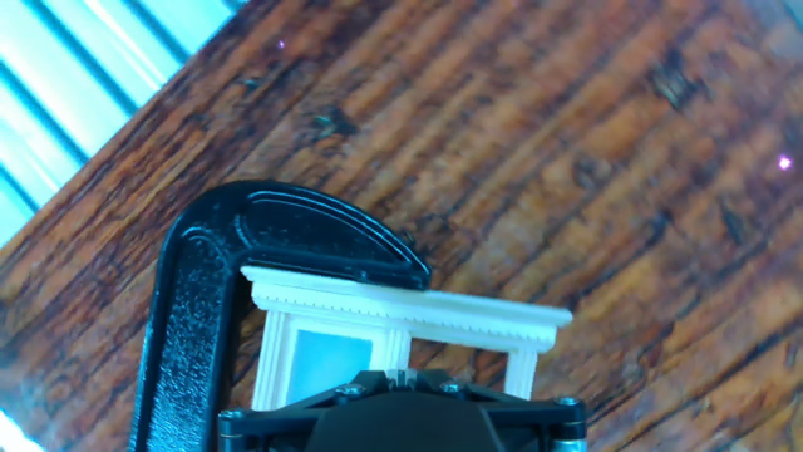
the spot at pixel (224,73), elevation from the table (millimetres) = 0
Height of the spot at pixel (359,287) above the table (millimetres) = 24
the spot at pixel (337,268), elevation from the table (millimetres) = 22
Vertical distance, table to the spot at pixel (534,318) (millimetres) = 21
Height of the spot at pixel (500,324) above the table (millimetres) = 20
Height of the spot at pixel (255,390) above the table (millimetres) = 16
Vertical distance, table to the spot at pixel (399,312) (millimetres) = 21
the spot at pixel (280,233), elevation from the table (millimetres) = 17
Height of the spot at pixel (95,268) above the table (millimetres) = 0
